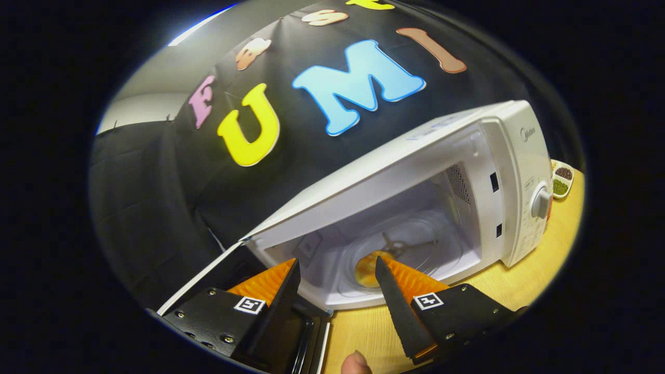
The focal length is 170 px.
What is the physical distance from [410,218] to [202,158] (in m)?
0.92

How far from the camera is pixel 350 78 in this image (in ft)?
1.28

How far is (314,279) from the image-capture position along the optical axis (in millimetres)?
244

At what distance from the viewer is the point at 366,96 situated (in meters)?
0.40

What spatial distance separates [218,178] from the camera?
2.050 ft

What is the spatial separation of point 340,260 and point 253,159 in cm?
49.2

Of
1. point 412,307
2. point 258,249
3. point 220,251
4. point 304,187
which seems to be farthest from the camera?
point 220,251

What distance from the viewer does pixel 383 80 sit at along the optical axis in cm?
37.0

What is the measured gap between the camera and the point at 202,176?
0.65 meters

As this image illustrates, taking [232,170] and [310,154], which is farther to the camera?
[232,170]

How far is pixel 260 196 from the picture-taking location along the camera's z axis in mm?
604

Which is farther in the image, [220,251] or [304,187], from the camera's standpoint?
[220,251]

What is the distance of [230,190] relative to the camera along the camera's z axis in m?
0.63

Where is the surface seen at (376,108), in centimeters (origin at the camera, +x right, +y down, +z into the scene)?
(10.9, -27.5, 41.2)

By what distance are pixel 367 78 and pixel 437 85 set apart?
0.716 feet

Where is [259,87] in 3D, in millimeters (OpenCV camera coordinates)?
(-298, -467, 473)

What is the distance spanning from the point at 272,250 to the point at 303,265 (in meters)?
0.07

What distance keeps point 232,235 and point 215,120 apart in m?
0.64

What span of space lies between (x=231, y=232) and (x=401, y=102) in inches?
36.08

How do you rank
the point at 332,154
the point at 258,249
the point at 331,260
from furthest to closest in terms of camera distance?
1. the point at 332,154
2. the point at 331,260
3. the point at 258,249

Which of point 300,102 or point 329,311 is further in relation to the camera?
point 300,102

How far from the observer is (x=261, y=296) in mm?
77

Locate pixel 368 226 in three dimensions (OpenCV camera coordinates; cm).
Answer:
(8.1, 9.7, 43.3)
